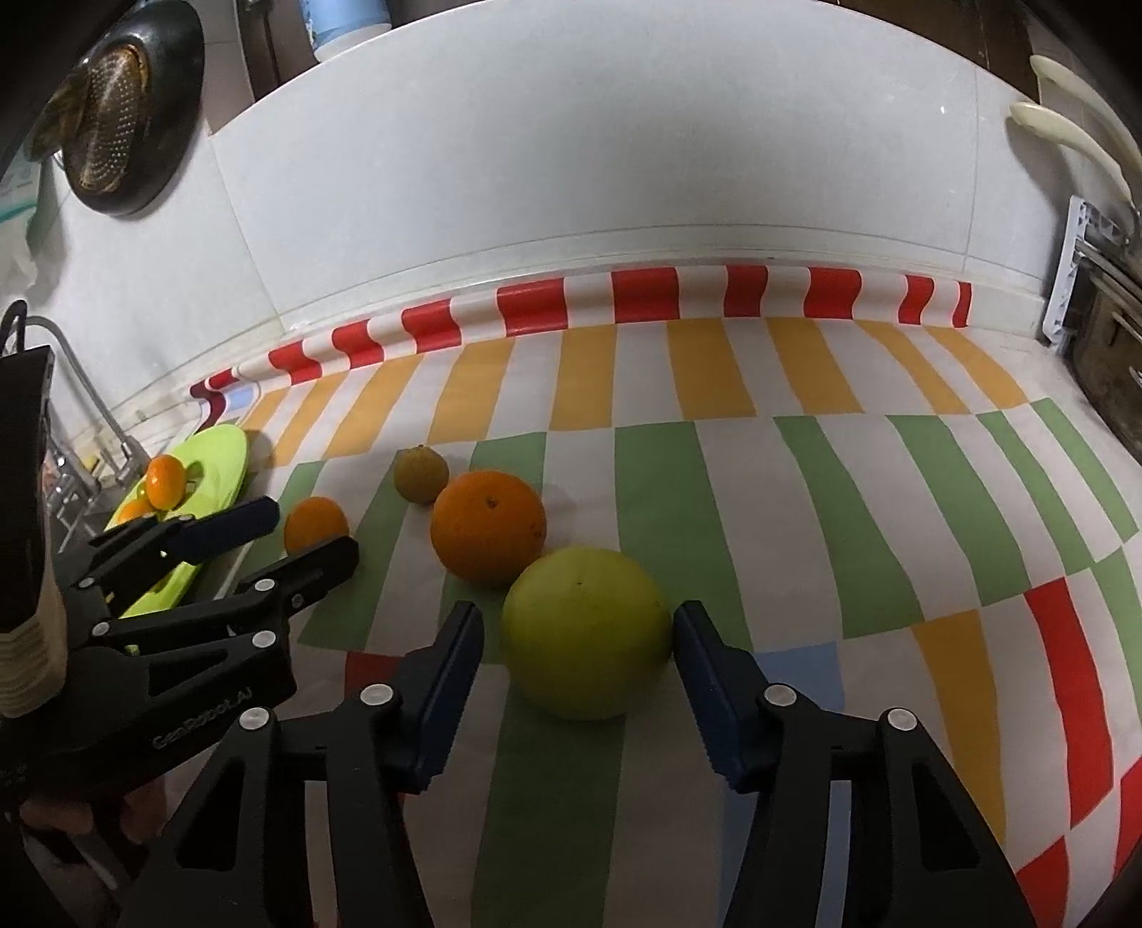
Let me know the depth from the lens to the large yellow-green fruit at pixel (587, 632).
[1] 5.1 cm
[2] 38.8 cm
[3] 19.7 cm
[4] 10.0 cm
[4]
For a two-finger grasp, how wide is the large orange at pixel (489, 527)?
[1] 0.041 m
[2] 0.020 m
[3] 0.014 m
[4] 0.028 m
[1]
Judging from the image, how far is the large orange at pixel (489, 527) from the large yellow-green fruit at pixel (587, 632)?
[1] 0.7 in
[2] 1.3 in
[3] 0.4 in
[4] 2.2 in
[4]
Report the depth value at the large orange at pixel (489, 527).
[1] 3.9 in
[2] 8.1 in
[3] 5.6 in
[3]
